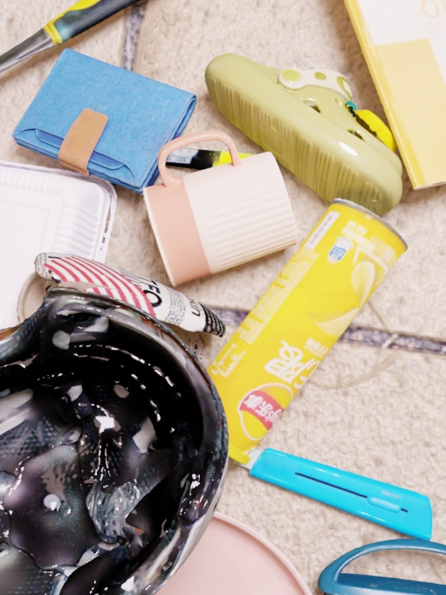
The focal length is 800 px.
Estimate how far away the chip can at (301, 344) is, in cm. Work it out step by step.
Opposite edges: (394, 229), (229, 453)
Physical size across the line of sight ≈ 21.9 cm
Size in the image = √((394 − 229)² + (453 − 229)²) = 278 px
Distance = focal length × physical size / size in the image = 800 × 21.9 / 278 = 63.0 cm
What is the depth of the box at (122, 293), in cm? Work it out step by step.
Opposite edges: (17, 305), (223, 322)
Physical size across the line of sight ≈ 16.5 cm
Size in the image = √((223 − 17)² + (322 − 305)²) = 207 px
Distance = focal length × physical size / size in the image = 800 × 16.5 / 207 = 63.8 cm
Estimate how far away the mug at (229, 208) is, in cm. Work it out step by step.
Opposite edges: (195, 132), (237, 266)
Physical size across the line of sight ≈ 11.2 cm
Size in the image = √((237 − 195)² + (266 − 132)²) = 140 px
Distance = focal length × physical size / size in the image = 800 × 11.2 / 140 = 64.0 cm
